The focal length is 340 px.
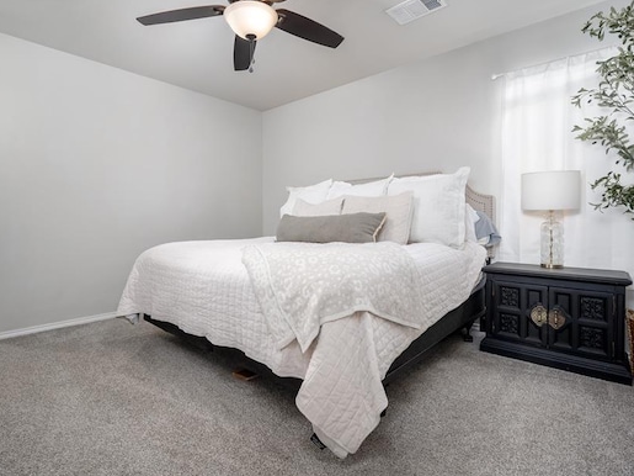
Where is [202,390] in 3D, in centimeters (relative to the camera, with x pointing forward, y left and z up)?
(187, 65, -85)

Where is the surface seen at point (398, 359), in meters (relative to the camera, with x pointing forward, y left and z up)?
(1.70, -0.39, -0.59)

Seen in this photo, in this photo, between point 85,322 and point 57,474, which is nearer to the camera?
point 57,474

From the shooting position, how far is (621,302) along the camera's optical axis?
7.04 feet

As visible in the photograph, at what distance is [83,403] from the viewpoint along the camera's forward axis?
1.69 m

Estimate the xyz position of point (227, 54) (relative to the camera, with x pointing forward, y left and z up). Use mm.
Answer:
(3048, 839, 1690)

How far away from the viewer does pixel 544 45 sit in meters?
2.79

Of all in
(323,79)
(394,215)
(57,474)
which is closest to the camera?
(57,474)

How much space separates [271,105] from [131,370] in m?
3.63

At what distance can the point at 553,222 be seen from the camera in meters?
2.62

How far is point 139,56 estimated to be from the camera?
3015 mm

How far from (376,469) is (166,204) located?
333cm

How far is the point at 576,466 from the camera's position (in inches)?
55.0

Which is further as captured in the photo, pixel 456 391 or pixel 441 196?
pixel 441 196

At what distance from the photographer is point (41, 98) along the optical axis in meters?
2.79

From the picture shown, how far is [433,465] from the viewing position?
1361 millimetres

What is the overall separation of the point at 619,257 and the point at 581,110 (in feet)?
3.55

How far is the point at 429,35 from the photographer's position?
289 cm

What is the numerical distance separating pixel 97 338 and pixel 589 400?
3.31 meters

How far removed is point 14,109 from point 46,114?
0.22 meters

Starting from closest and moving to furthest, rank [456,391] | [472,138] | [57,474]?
[57,474] → [456,391] → [472,138]

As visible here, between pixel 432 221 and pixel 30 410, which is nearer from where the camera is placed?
pixel 30 410

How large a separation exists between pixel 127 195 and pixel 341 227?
242 cm
